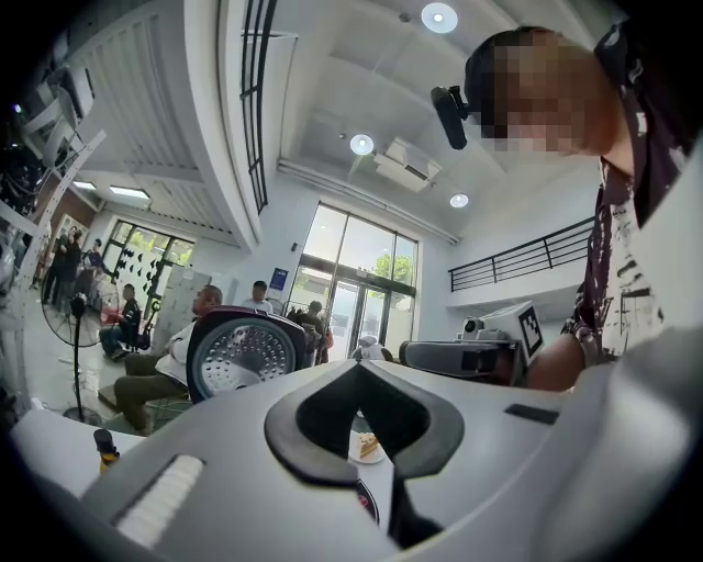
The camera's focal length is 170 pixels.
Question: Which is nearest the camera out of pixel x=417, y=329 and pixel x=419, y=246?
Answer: Pixel x=417, y=329

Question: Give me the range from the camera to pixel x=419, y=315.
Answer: 15.1 ft

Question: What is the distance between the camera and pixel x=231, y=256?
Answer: 10.2 ft

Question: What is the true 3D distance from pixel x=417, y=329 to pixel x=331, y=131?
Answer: 19.6 ft

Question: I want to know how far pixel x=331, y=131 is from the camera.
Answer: 11.5 ft

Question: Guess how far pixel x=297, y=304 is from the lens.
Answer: 12.0 ft

